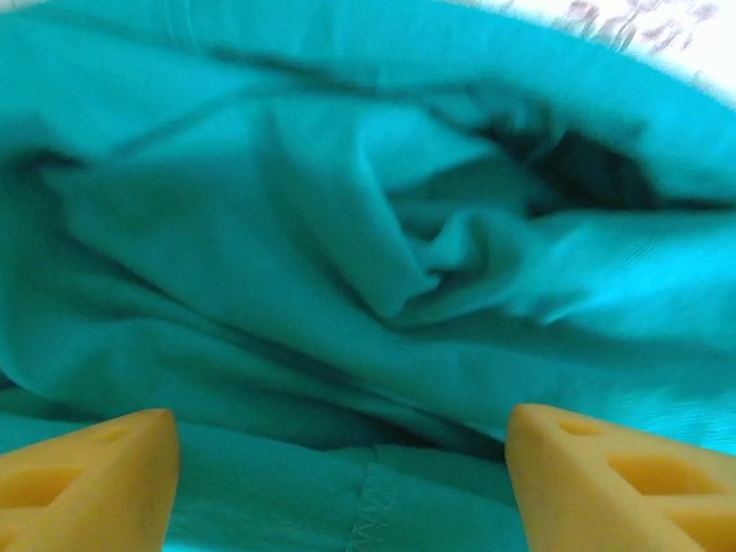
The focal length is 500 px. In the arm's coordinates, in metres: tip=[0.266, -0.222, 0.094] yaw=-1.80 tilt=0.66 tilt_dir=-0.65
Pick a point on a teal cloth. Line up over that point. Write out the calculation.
Teal cloth: pixel (192, 129)
Going straight down, the gripper lands at: (305, 403)
Offset right in the image ≈ -0.029 m
Offset up in the image ≈ 0.070 m
Image right, in the arm's axes = (cos(yaw), sin(yaw)) = (cos(-1.80), sin(-1.80)) = (-0.227, -0.974)
Image up, in the arm's axes = (-sin(yaw), cos(yaw)) = (0.974, -0.227)
Move = offset right · image right + offset up · image up = -0.029 · (-0.227, -0.974) + 0.070 · (0.974, -0.227) = (0.075, 0.012) m
New position = tip + move = (0.266, -0.222) + (0.075, 0.012) = (0.341, -0.210) m
Distance to move = √(0.075² + 0.012²) = 0.076 m
Lined up before the move (within 0.02 m)? 0.076 ≥ 0.02, so no
